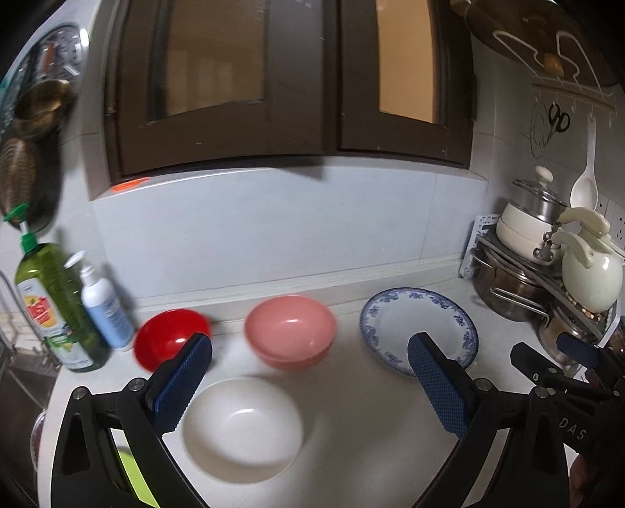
1. camera to point [272, 177] distance pls
Roughly is fine.
297 mm
2. Would you say point [245, 157] sits under 600 mm away from the camera?
Yes
3. Quick one: depth of point [168, 366]? Roughly is fine.
76 mm
4. What distance separates point [135, 289] from the camera? Roughly is fine.
316 mm
